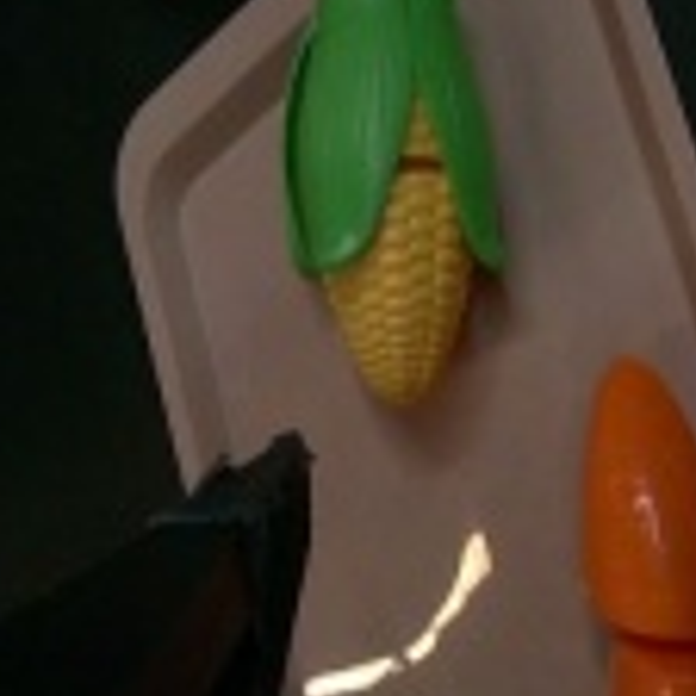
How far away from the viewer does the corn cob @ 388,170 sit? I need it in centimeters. 21.3
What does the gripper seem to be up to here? Possibly handling toy vegetables on a tray.
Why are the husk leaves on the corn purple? They're green, not purple.
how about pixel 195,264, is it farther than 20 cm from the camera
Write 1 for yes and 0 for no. 1
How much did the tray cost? Can't tell from the photo.
